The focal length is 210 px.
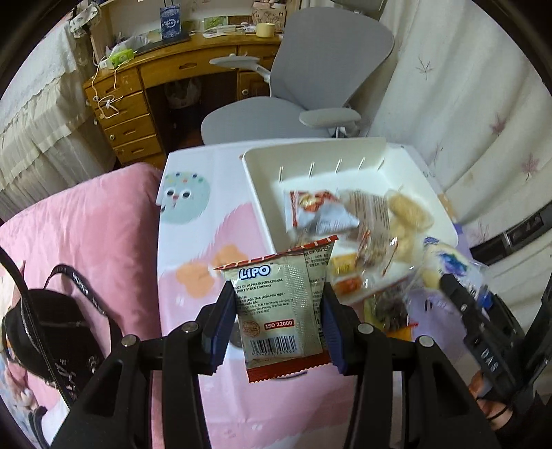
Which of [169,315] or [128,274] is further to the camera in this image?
[128,274]

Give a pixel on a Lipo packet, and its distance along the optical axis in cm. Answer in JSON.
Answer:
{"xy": [281, 309], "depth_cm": 10.5}

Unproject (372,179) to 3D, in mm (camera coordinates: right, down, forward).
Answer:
(206, -116, 406)

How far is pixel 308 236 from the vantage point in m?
0.311

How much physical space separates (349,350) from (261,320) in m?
0.053

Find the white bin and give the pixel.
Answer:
(262, 193)

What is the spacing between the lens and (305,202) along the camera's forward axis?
295 mm

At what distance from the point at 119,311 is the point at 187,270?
0.259 m

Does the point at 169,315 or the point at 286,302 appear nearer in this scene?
the point at 286,302

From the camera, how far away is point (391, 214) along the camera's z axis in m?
0.336

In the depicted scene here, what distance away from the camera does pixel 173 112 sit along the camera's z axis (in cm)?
118.3

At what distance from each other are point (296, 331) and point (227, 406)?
0.753 ft

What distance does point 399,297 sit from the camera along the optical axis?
27.9 cm

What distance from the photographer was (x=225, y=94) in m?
1.228

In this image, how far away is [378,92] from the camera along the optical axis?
0.511m

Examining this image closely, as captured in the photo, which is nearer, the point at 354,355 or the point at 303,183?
the point at 354,355

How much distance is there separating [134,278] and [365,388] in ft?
1.699

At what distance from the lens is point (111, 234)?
42.6cm

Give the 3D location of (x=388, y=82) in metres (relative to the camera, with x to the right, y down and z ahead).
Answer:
(0.345, -0.459, 0.451)
